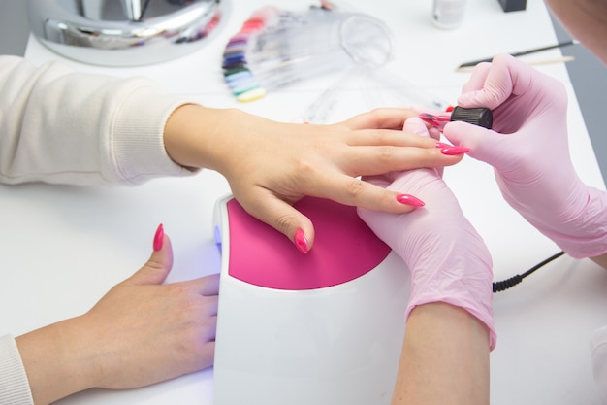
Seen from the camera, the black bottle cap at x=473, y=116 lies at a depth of 77.7 cm.
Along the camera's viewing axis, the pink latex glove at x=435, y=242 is 73.2 cm out.
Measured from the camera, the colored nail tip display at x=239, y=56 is 101.8 cm away.
